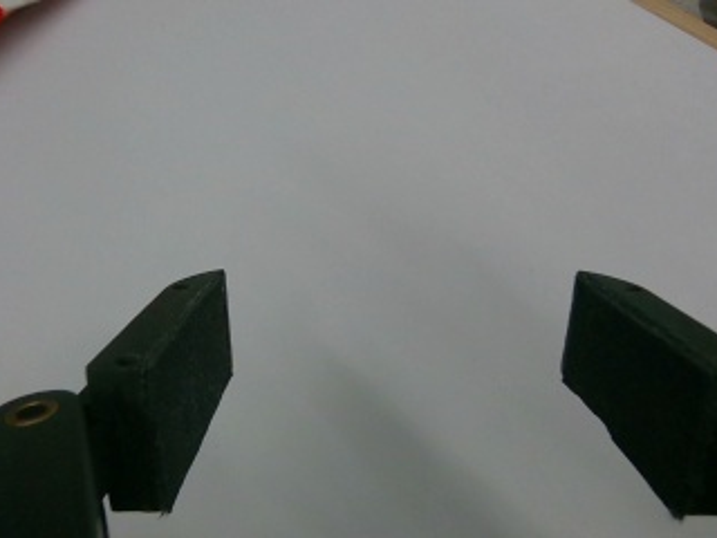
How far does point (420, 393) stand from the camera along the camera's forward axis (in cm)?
15.6

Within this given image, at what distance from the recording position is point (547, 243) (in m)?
0.201

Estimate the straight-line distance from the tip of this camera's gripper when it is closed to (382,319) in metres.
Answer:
0.056

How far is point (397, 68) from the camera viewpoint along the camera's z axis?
9.68 inches

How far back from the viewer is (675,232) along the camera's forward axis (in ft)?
0.723

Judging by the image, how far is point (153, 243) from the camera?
166 millimetres

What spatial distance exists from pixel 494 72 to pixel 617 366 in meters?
0.215

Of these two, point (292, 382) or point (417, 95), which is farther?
point (417, 95)

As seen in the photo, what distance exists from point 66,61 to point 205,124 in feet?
0.221

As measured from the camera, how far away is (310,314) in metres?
0.163

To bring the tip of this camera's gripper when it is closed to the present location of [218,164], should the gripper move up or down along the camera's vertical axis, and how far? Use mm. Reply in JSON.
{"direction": "up", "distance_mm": 49}

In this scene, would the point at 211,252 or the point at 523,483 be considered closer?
the point at 523,483

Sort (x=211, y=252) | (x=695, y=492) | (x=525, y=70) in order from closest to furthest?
1. (x=695, y=492)
2. (x=211, y=252)
3. (x=525, y=70)

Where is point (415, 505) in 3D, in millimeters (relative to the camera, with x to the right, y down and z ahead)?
(16, 67, 138)

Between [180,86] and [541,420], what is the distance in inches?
7.65

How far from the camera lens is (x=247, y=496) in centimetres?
13.1

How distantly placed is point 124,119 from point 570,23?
270mm

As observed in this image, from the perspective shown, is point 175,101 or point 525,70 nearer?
point 175,101

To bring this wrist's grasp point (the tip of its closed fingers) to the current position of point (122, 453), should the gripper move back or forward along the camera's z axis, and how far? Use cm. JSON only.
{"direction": "back", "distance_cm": 4.5}

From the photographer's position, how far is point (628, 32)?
31.3 cm

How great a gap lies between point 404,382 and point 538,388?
0.155 feet

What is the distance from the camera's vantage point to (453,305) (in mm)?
176

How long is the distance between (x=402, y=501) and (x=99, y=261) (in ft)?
0.398

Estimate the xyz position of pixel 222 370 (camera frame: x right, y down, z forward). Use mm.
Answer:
(-27, 20, 96)

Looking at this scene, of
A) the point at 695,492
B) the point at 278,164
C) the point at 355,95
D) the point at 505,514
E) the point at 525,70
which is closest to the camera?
the point at 695,492

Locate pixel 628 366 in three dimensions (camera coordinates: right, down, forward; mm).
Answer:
(46, 17, 82)

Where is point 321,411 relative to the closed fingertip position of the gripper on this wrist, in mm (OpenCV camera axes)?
(-19, 35, 35)
